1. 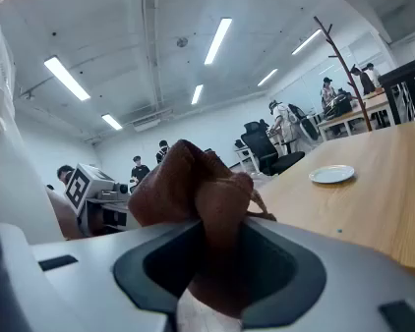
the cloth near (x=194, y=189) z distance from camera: 0.11 meters
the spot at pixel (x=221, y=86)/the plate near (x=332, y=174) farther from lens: The spot at pixel (x=221, y=86)
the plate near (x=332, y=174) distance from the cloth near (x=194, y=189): 0.55 meters
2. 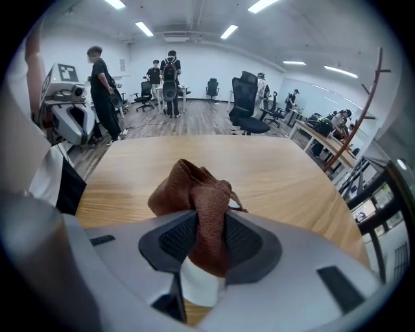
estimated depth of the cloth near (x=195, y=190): 0.10 meters
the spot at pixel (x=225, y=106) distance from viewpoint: 4.18 meters
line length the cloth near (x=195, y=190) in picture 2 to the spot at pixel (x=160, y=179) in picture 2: 0.13 meters
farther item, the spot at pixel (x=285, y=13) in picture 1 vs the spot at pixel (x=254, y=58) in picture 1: The spot at pixel (x=254, y=58) in picture 1
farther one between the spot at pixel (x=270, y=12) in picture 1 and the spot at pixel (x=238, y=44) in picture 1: The spot at pixel (x=238, y=44) in picture 1
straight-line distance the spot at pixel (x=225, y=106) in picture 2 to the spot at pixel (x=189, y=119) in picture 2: 2.43 meters
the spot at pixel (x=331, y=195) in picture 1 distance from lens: 0.35 meters
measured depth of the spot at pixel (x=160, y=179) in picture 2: 0.19 meters
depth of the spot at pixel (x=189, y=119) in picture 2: 2.62 meters
